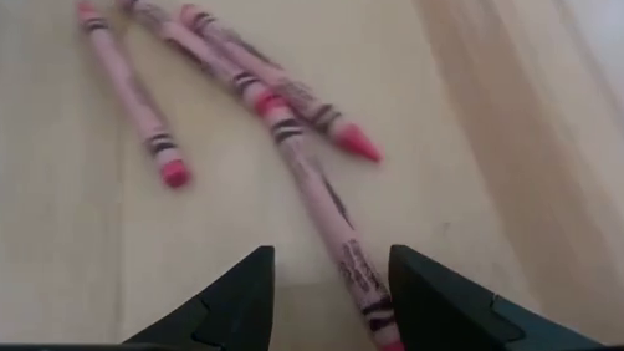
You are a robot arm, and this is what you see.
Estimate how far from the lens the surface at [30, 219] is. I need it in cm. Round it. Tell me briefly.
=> Roughly 12 centimetres from the viewpoint.
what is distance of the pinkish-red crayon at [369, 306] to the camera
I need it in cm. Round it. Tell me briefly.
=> Looks like 11 centimetres.
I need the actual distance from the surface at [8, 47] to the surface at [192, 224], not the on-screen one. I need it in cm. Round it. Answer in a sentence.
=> It's about 11 centimetres.
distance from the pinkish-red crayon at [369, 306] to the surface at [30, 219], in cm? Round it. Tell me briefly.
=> Best guess: 11 centimetres.
